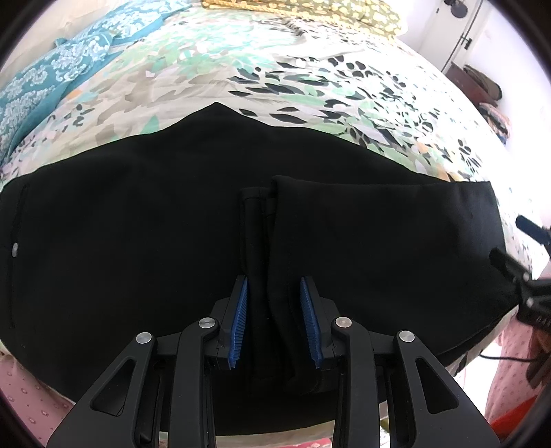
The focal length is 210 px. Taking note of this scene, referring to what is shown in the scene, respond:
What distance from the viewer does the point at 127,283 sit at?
105mm

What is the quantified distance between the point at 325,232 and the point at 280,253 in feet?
0.10

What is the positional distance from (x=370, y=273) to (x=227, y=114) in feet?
0.56

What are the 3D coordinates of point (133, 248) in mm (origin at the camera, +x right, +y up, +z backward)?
(-88, -13, -113)

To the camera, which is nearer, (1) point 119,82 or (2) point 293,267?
(2) point 293,267

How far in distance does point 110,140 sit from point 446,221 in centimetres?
34.4

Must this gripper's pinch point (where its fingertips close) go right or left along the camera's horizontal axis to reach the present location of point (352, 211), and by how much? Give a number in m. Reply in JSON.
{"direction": "right", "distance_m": 0.053}

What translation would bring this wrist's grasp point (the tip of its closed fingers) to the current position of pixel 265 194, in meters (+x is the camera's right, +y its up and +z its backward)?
(-0.004, 0.056, -0.004)

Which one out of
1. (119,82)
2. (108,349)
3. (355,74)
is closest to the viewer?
(108,349)

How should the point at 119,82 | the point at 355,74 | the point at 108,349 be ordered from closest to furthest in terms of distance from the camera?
the point at 108,349
the point at 119,82
the point at 355,74

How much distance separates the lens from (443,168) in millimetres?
219

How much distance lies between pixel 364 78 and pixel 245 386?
1.613 ft

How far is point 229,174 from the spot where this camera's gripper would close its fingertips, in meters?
0.08

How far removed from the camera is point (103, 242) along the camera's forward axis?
0.11 meters

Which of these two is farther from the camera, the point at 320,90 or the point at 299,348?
the point at 320,90

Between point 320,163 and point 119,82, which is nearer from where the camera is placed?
point 320,163

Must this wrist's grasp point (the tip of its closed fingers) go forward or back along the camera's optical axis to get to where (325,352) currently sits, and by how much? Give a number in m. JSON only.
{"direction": "back", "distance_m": 0.068}

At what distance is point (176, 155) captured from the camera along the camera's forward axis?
0.15 m

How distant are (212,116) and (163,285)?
0.464 feet

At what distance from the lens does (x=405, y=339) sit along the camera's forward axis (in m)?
0.06

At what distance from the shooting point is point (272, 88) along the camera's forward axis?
0.25 meters

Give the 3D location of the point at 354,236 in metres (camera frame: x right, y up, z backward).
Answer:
(0.052, -0.006, -0.129)

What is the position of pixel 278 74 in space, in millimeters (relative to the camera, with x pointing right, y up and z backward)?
(9, 248, -278)

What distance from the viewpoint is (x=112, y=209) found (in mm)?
119

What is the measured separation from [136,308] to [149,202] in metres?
0.07

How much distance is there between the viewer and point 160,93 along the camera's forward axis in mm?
224

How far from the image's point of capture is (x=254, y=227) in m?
0.13
